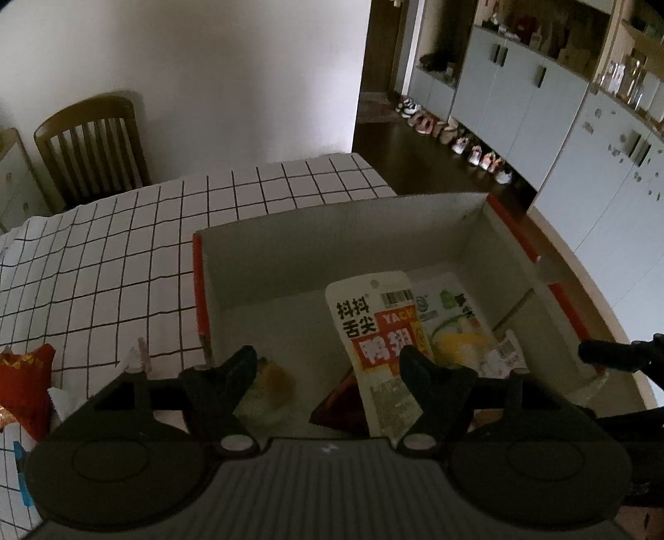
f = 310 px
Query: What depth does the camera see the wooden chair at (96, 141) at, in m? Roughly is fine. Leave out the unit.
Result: 0.74
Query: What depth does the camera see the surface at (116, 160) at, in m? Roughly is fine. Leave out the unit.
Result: 0.81
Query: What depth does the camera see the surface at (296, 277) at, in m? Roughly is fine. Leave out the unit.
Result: 0.29
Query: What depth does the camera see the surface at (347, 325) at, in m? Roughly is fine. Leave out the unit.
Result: 0.23
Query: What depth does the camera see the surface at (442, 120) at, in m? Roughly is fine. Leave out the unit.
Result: 2.17
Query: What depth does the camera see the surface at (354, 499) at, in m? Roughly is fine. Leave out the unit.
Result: 0.04
